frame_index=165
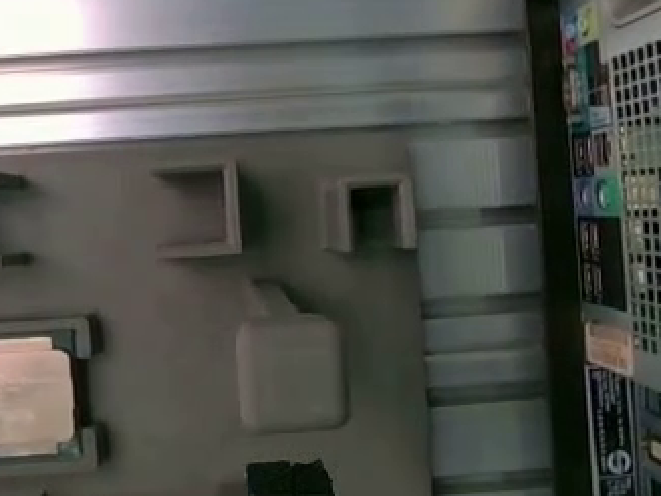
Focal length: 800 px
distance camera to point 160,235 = 0.346 m
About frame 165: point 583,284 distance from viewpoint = 0.357 m
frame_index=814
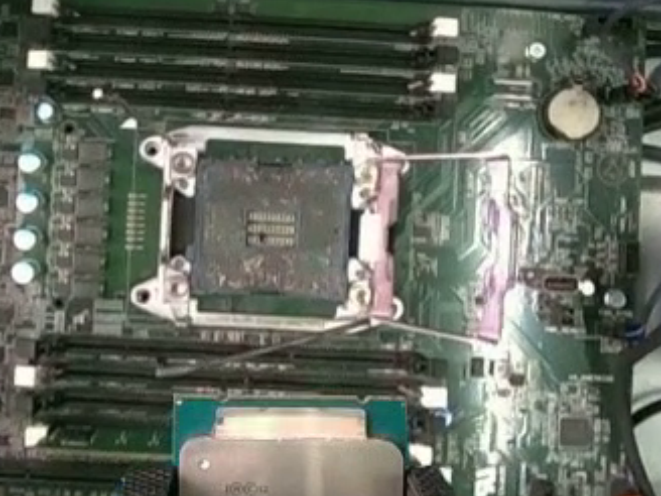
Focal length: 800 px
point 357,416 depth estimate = 0.160 m
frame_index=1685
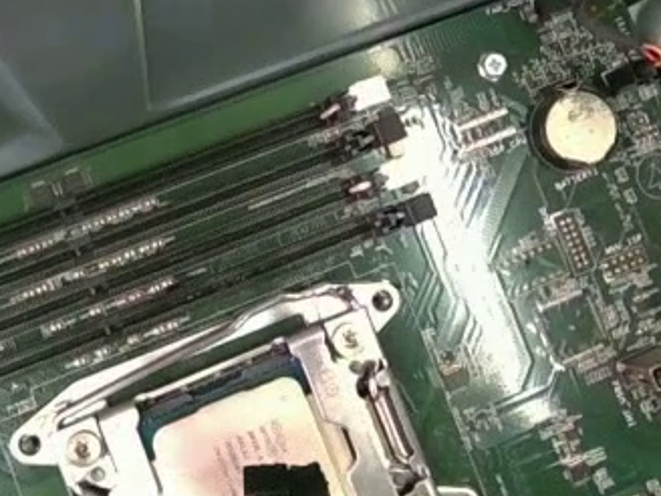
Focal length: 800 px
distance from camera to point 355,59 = 0.210 m
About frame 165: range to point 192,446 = 0.352 m
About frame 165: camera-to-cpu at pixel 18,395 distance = 0.326 m
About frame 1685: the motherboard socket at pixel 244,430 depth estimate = 0.194 m
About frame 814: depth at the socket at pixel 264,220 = 0.303 m
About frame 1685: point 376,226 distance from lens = 0.203 m
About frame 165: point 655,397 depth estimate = 0.326 m
